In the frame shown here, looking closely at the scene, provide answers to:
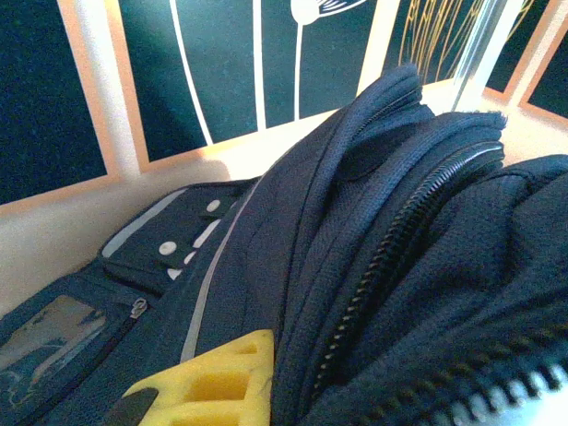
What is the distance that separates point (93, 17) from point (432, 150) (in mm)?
304

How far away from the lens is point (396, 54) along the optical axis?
528 millimetres

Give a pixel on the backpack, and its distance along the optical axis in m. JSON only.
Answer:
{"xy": [376, 207], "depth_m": 0.077}

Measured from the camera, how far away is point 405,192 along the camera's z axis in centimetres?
7.7

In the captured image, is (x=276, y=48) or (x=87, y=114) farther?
(x=276, y=48)

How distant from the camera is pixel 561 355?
4.0 centimetres

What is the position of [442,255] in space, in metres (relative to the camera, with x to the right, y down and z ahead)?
(0.030, 0.008, 0.068)

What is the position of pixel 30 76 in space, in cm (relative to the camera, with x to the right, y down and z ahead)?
(-19.6, -10.6, 27.9)

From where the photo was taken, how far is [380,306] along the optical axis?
7.2 cm

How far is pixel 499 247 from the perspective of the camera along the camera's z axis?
0.07 meters

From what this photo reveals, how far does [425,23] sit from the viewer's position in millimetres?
530

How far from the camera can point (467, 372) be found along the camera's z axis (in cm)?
4.5

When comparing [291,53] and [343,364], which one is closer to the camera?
[343,364]

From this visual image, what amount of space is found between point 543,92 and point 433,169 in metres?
0.67

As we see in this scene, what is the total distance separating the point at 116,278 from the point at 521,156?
67.7 cm

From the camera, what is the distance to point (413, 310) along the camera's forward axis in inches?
2.65

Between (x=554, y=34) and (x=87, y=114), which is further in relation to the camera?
(x=554, y=34)

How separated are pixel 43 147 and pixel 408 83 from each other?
32.2 centimetres
